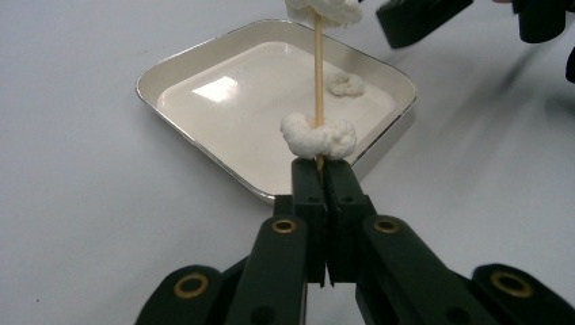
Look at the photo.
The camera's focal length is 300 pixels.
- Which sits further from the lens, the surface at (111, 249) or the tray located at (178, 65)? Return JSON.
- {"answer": "tray located at (178, 65)"}
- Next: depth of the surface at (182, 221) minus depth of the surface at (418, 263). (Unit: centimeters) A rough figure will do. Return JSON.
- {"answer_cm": 9}
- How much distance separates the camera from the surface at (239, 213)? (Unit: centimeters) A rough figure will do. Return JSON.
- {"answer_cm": 15}
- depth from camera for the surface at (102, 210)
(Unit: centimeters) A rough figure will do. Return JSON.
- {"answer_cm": 15}
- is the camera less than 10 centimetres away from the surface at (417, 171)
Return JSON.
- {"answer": false}
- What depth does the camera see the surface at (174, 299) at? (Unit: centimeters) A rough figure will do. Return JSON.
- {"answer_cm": 5}
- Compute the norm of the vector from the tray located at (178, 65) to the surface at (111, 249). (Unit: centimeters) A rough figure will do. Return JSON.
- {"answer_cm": 13}
